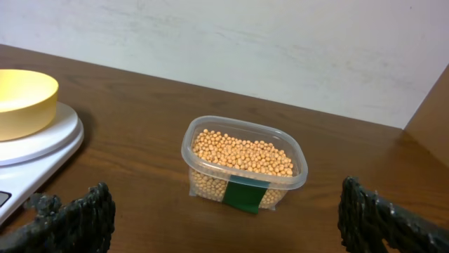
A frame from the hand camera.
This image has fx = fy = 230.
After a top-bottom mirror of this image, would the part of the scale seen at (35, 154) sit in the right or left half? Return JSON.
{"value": "left"}
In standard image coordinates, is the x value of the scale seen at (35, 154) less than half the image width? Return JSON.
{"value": "yes"}
